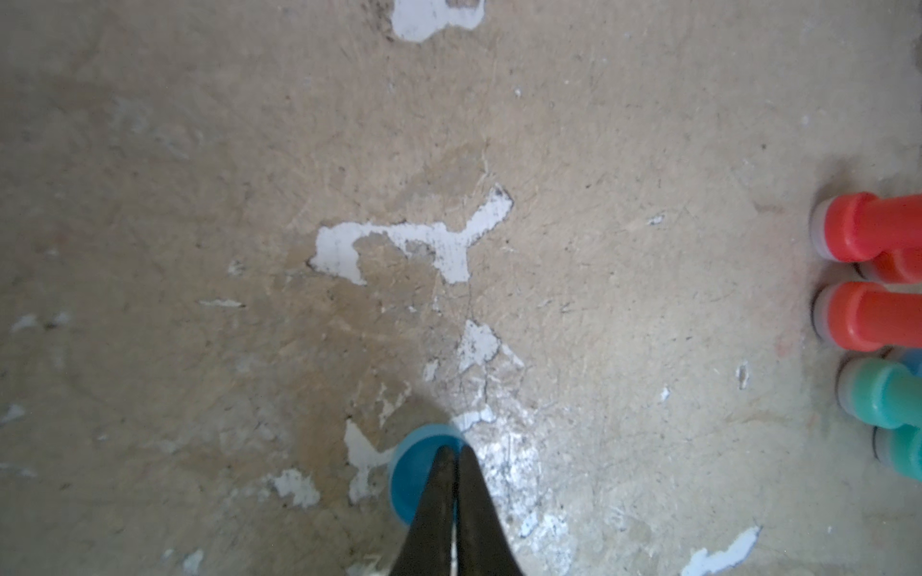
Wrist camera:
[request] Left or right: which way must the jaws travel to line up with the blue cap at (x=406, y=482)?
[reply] Left
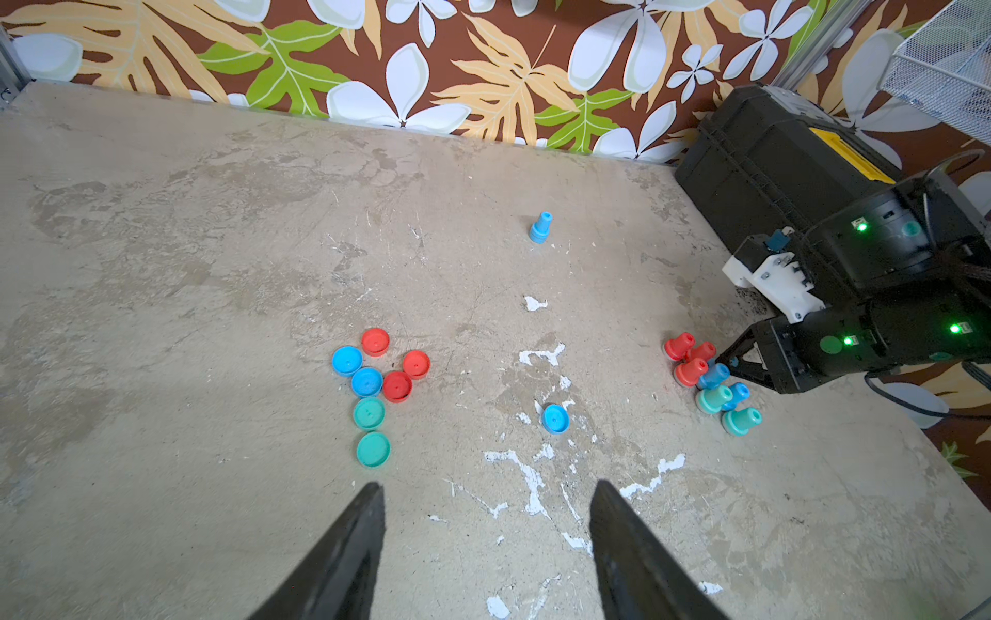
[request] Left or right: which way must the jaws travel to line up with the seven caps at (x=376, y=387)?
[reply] Left
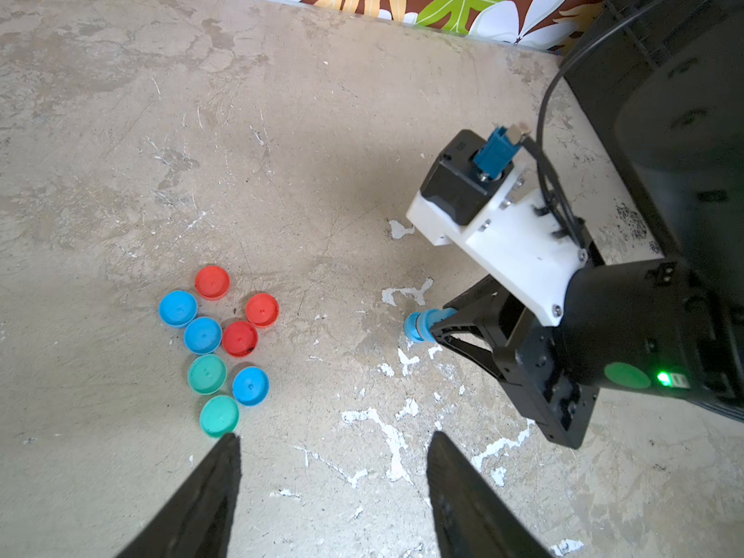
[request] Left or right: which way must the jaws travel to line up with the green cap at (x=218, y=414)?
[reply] Left
